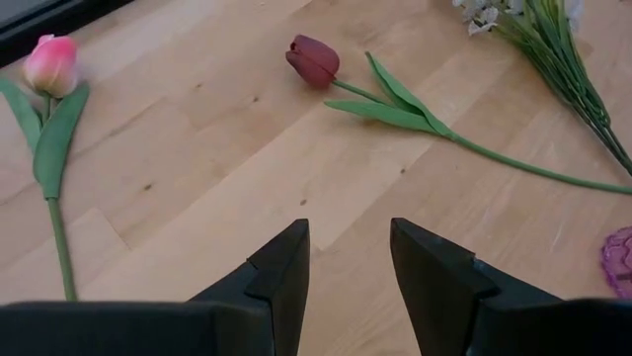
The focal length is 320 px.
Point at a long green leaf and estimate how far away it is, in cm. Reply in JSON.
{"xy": [398, 118], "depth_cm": 27.3}
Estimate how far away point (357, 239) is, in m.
0.242
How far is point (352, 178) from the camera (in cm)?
26.1
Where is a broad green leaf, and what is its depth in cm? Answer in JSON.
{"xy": [53, 144], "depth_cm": 24.9}
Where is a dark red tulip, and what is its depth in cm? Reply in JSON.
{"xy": [312, 58], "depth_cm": 26.8}
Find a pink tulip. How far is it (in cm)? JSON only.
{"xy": [51, 73], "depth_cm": 25.1}
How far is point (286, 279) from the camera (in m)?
0.071
